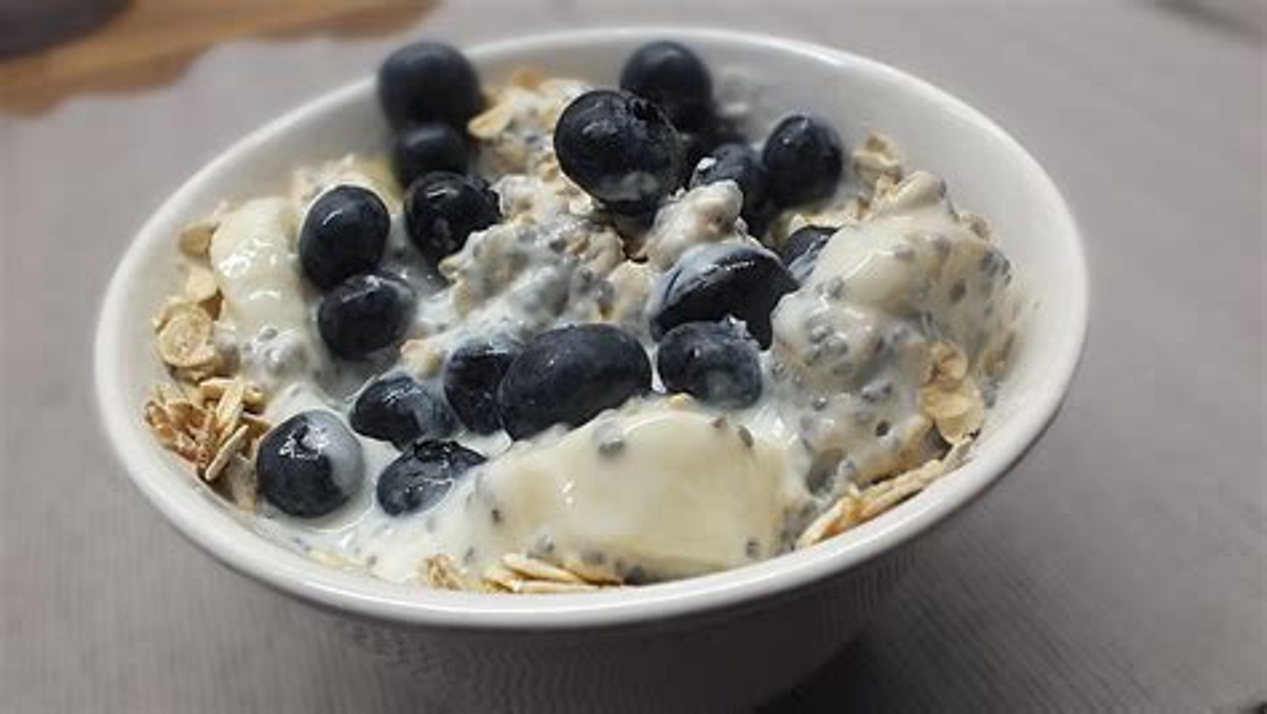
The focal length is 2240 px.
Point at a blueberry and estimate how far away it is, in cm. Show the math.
Pixel: (570, 378)
Opposite edges: (498, 407), (642, 351)
Size in pixels = sqrt((642 - 498)^2 + (407 - 351)^2) = 155 px
Actual size ≈ 2.0 cm
Depth = focal length * actual size / size in pixels = 2240 * 2.0 / 155 = 28.9 cm
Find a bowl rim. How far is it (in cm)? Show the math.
Pixel: (600, 603)
Opposite edges: (118, 458), (1081, 354)
Size in pixels = sqrt((1081 - 118)^2 + (458 - 354)^2) = 969 px
Actual size ≈ 11.6 cm
Depth = focal length * actual size / size in pixels = 2240 * 11.6 / 969 = 26.8 cm
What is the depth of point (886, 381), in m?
0.290
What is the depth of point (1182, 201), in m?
0.425
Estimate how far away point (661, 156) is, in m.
0.318
